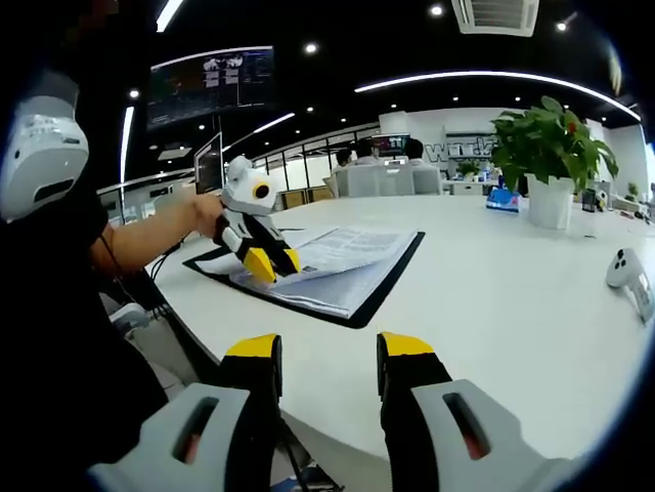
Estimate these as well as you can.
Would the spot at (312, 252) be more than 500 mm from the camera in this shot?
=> no
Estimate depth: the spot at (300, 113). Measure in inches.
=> 170.6 in
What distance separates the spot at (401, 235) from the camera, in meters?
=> 0.395 m
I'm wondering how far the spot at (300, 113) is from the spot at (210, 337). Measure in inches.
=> 205.4 in
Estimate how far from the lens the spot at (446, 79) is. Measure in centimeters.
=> 292.3 cm
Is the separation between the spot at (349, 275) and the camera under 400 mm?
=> yes
